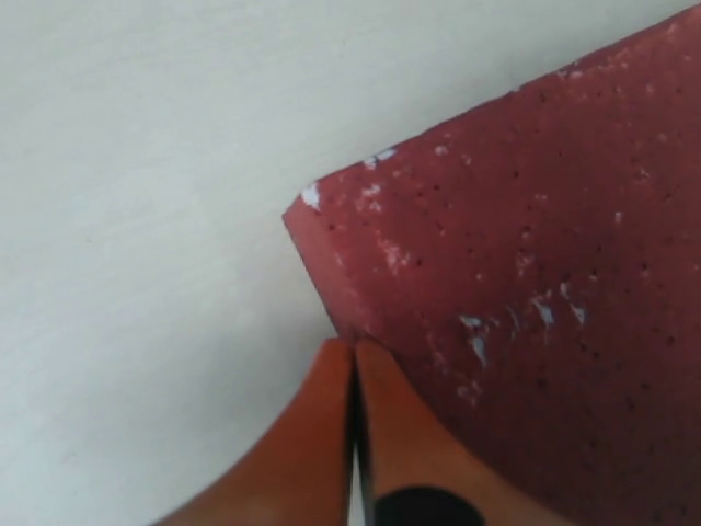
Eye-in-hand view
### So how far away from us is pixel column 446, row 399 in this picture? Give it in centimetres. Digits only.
11.2

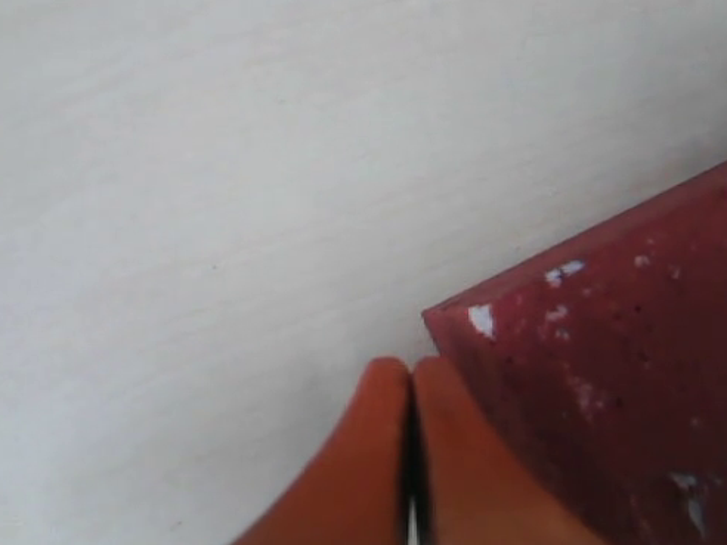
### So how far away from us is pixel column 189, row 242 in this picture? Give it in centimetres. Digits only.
16.8

